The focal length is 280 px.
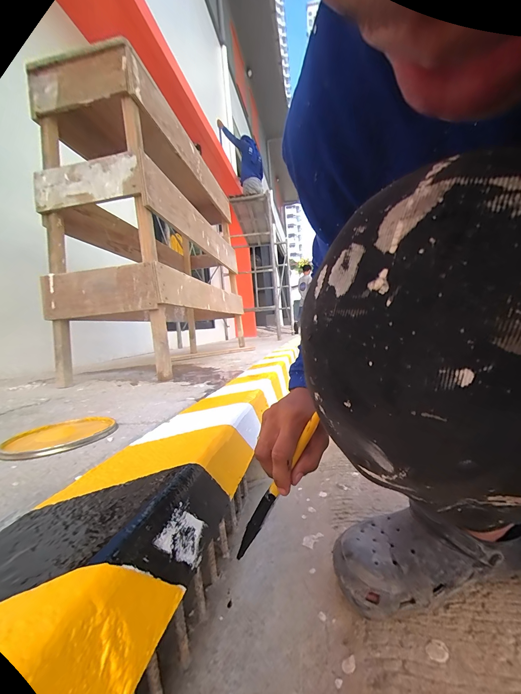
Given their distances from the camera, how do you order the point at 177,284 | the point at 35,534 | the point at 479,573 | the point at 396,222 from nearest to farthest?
the point at 396,222 < the point at 35,534 < the point at 479,573 < the point at 177,284

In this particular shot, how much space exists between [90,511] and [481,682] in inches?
15.46

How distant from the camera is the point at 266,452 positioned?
0.319 meters

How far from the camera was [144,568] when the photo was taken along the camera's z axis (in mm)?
219

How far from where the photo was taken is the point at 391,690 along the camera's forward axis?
0.861 feet

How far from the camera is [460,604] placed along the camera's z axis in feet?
1.090

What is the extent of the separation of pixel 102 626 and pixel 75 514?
92 mm

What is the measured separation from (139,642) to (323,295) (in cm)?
27.1

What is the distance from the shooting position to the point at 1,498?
0.277 m

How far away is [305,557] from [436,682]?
19.2 cm

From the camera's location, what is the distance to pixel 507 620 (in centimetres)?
31.2

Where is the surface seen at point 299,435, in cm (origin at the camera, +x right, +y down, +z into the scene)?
(4.3, 9.8, 31.1)

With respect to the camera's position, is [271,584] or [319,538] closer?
[271,584]

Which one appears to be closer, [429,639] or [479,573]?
[429,639]

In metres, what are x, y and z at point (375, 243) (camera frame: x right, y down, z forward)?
(0.040, -0.036, 0.096)

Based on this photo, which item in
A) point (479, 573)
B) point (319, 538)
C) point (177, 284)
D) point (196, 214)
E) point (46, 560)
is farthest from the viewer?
point (196, 214)

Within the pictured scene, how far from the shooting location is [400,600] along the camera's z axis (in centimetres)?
32.2

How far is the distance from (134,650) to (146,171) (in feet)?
3.735

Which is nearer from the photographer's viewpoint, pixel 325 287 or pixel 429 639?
pixel 325 287

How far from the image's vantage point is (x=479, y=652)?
11.18 inches

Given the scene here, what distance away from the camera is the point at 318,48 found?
199 millimetres

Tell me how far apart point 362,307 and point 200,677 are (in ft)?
1.433

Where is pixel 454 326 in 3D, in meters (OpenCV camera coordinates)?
(0.053, -0.006, 0.077)
